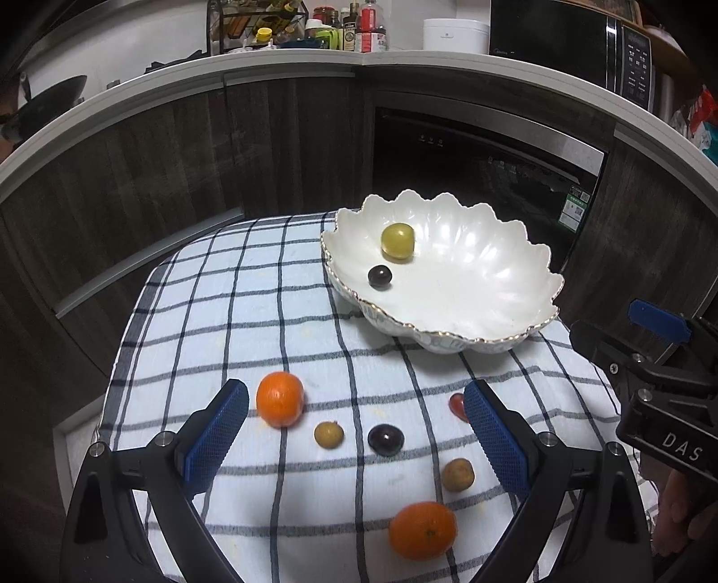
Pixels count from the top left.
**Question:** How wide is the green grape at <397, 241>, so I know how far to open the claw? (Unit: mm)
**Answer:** It's about 44 millimetres across.

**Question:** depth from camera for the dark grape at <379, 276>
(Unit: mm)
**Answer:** About 314 millimetres from the camera.

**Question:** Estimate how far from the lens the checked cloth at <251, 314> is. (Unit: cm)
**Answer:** Around 30.4 centimetres.

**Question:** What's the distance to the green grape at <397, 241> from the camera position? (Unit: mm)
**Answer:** Its depth is about 340 millimetres.

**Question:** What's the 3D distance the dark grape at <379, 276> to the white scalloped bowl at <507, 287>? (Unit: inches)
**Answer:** approx 6.9 inches

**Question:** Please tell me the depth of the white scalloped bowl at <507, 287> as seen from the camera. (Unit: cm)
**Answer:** 32.5 centimetres, roughly.

